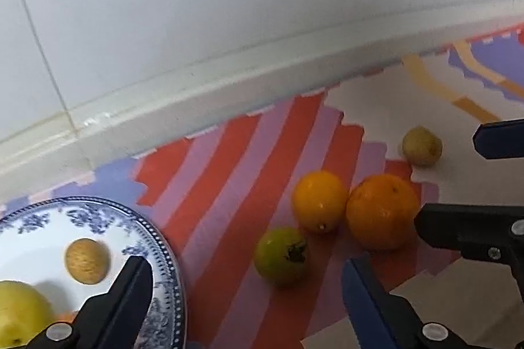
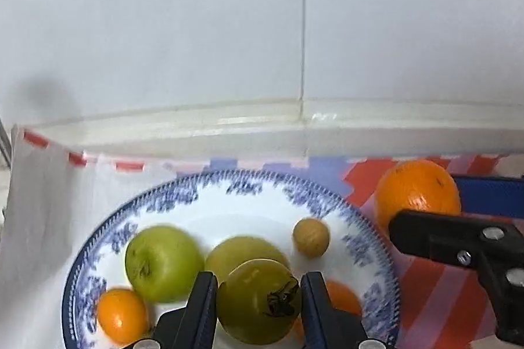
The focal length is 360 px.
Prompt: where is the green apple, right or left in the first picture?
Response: left

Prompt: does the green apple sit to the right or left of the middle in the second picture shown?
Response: left

